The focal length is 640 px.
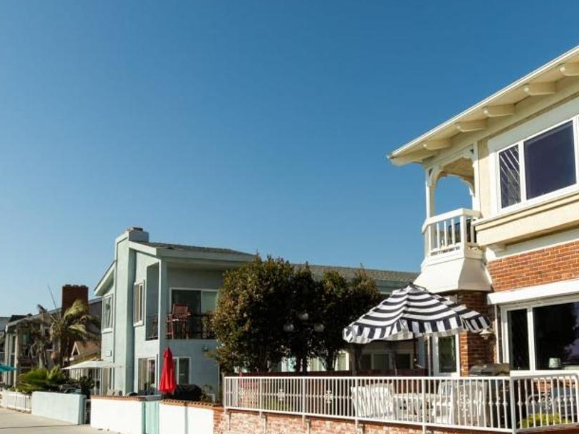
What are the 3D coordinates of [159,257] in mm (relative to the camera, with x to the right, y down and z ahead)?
(-5562, 1955, 29089)

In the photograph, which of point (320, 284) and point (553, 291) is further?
point (320, 284)

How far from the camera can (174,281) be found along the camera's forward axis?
1174 inches

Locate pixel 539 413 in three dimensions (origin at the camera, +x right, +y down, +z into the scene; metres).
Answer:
(3.47, 2.73, 8.29)

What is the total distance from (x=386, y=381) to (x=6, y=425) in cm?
2042

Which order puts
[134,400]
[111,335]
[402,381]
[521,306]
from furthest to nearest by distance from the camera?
1. [111,335]
2. [134,400]
3. [521,306]
4. [402,381]

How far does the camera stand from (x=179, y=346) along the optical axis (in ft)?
92.5

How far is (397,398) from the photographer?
33.0 ft

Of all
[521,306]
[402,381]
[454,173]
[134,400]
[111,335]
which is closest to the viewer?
[402,381]

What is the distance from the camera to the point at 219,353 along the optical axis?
18.1m

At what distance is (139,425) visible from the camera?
1995 cm

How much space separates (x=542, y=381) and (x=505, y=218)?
4.61 metres

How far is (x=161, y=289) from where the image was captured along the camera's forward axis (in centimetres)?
2908

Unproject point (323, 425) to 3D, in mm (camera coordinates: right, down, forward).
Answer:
(667, 3950, 11724)

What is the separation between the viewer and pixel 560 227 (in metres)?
12.0

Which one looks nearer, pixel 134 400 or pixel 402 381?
pixel 402 381

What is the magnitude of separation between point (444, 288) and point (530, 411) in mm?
5787

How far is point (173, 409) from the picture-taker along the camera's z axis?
707 inches

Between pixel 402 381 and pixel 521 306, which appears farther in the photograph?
pixel 521 306

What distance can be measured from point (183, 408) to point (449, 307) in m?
9.07

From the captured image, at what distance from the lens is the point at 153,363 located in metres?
29.8

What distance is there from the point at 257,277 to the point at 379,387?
7.90 m

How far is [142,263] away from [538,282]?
22.8 metres
